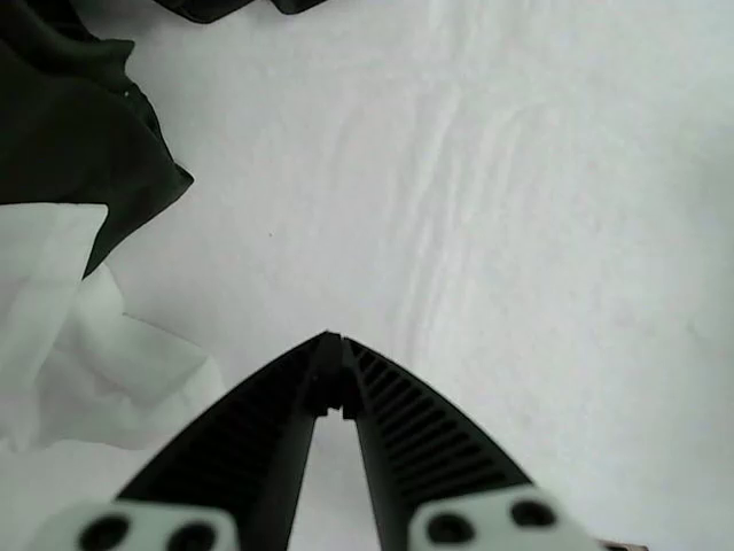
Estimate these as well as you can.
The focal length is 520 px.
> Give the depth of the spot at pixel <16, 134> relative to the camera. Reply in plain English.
About 5 inches from the camera.
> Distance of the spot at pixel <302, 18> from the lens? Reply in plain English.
Estimated at 7 inches.
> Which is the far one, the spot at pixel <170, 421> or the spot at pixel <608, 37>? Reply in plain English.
I'd go with the spot at pixel <170, 421>.
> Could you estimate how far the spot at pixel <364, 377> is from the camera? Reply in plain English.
Depth: 5 inches.
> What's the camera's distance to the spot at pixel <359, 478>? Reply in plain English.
The depth is 10 inches.
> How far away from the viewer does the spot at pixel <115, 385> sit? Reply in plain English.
The depth is 8 inches.
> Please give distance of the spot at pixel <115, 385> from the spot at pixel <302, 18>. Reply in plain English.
That's roughly 6 inches.
